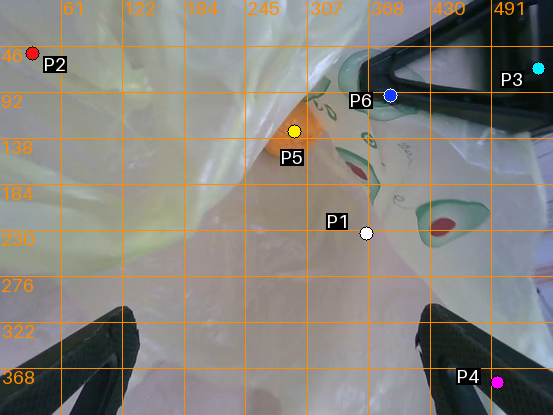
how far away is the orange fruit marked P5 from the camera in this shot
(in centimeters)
Around 29.4cm.

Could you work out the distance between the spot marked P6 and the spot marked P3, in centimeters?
Looks like 5.9cm.

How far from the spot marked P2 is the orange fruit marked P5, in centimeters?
Looks like 19.9cm.

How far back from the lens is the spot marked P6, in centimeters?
Roughly 16.6cm from the viewpoint.

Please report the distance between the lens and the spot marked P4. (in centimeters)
6.5cm from the camera.

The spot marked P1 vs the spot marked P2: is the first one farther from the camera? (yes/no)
Yes.

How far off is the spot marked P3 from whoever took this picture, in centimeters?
Looks like 13.9cm.

